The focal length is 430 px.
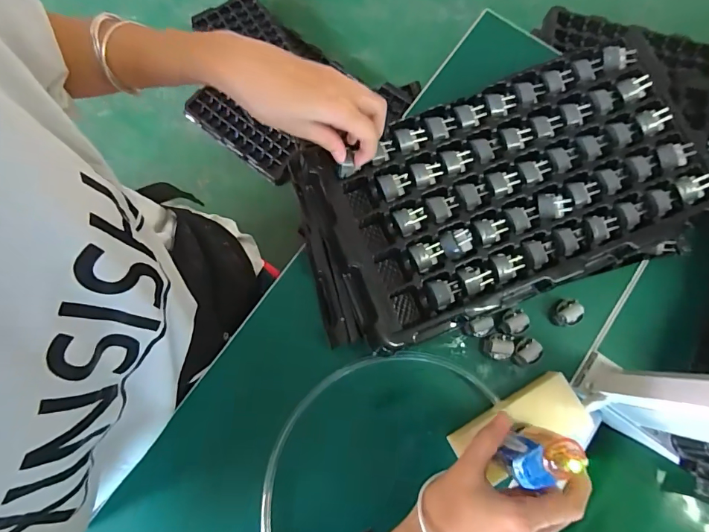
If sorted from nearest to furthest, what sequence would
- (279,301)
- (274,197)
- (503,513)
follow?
(503,513) → (279,301) → (274,197)

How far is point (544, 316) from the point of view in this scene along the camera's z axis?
43.2 centimetres

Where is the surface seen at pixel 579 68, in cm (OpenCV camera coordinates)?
(22.5, -19.9, 43.2)

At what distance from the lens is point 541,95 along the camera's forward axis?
42.5 centimetres

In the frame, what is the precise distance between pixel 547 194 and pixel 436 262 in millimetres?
124

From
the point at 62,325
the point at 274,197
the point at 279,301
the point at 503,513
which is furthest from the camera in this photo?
the point at 274,197

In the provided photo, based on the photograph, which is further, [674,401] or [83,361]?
[674,401]

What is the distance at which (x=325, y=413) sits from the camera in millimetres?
434

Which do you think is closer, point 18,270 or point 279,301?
point 18,270

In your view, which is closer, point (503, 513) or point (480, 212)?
point (503, 513)

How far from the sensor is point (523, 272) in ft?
1.286

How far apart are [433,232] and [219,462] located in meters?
0.293

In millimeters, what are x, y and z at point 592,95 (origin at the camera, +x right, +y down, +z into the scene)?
(234, -167, 423)

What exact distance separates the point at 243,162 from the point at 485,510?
3.719ft

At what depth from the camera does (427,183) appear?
16.14 inches

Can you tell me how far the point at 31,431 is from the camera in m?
0.213

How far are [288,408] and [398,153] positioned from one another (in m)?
0.266

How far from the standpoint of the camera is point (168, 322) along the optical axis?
317 mm

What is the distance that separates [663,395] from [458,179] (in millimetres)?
236

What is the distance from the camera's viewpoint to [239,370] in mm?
422

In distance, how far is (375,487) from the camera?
39.9cm

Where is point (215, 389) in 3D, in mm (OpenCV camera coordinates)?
(-135, 120, 414)

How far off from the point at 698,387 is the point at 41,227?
16.39 inches
